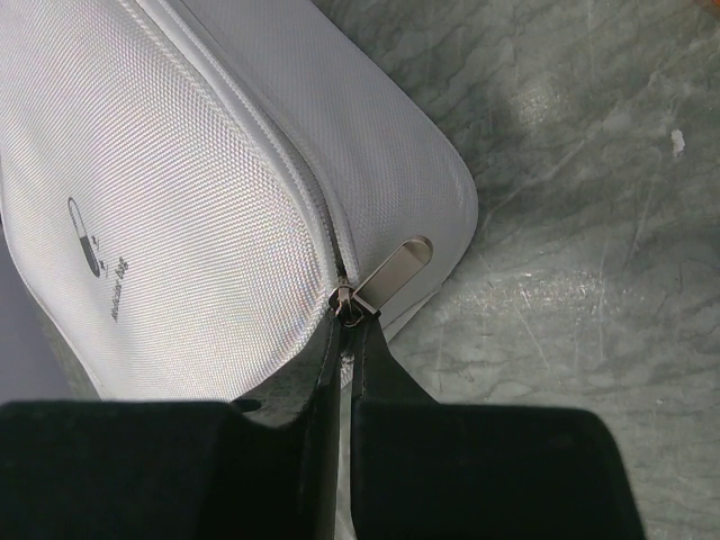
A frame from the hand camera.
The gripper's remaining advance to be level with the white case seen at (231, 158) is 3 cm.
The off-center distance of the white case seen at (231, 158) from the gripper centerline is 4 cm left.
